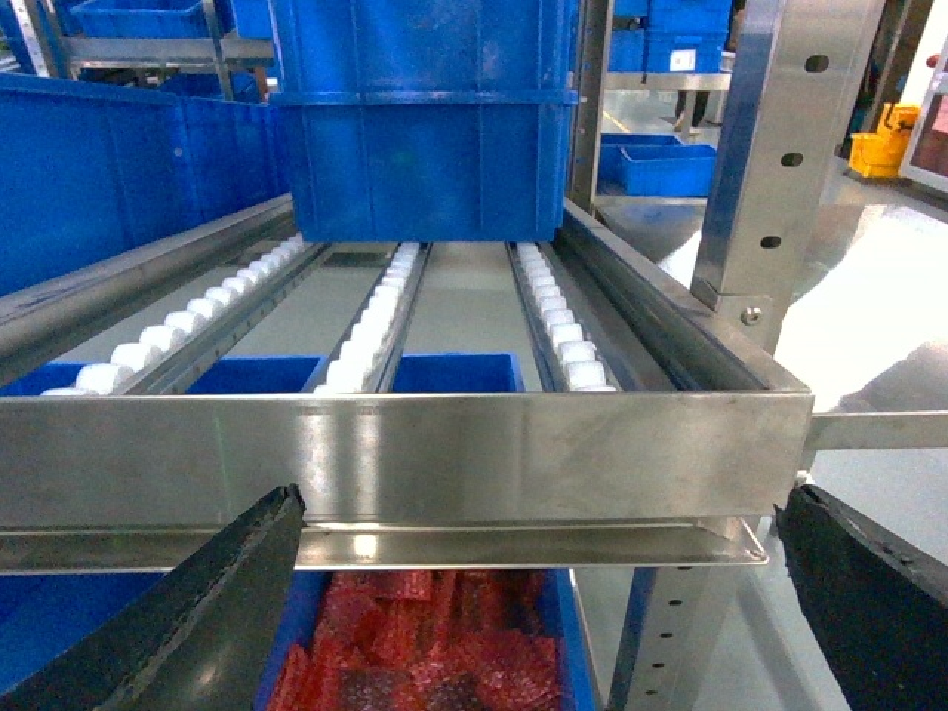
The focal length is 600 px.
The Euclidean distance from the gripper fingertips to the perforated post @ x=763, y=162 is 31.3 cm.
